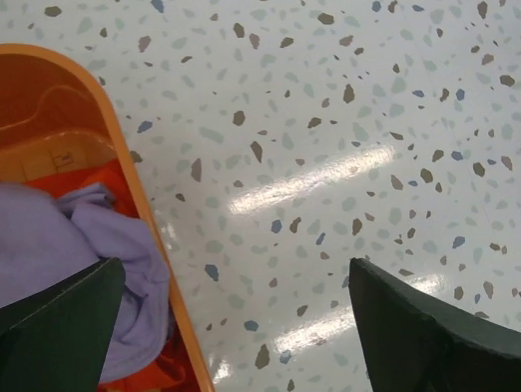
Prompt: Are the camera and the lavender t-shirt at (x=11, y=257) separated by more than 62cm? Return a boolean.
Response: false

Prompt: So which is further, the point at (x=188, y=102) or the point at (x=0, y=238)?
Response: the point at (x=188, y=102)

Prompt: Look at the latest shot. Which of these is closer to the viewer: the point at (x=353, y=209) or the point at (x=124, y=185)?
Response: the point at (x=124, y=185)

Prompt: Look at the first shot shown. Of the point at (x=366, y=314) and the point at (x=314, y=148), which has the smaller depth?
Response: the point at (x=366, y=314)

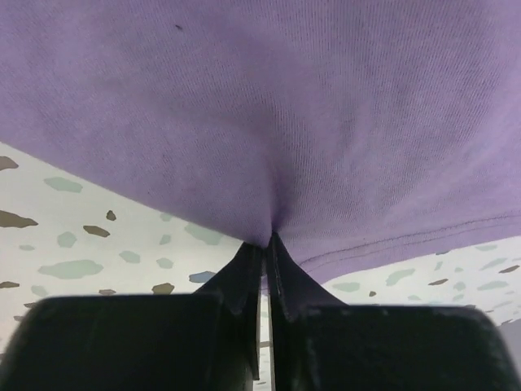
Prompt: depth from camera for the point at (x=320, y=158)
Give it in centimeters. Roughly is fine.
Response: roughly 12cm

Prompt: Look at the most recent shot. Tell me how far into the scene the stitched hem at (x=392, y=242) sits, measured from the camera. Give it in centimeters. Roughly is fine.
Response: roughly 17cm

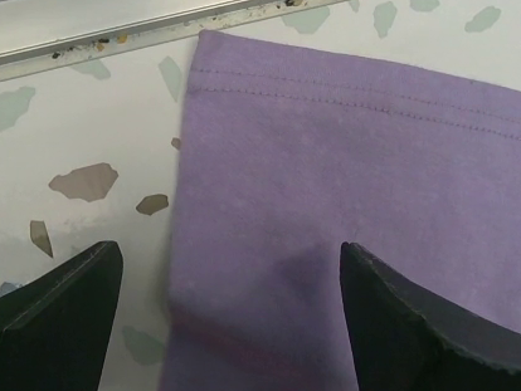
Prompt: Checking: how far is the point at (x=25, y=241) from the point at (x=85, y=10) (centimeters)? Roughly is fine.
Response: roughly 8cm

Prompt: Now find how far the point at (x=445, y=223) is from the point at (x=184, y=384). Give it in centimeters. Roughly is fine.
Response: roughly 10cm

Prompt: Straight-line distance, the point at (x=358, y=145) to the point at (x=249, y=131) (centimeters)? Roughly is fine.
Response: roughly 4cm

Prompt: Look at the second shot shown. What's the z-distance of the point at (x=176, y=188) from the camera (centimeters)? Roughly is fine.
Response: roughly 12cm

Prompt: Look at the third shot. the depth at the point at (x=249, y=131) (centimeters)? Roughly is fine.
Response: roughly 17cm

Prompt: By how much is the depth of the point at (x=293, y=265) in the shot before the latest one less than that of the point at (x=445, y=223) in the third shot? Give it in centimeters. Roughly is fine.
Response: 7cm

